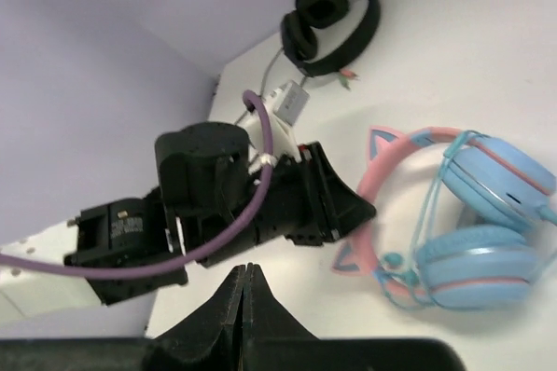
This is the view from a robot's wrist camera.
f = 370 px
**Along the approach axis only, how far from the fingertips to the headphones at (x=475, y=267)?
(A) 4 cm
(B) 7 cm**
B

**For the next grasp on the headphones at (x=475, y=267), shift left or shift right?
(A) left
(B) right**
B

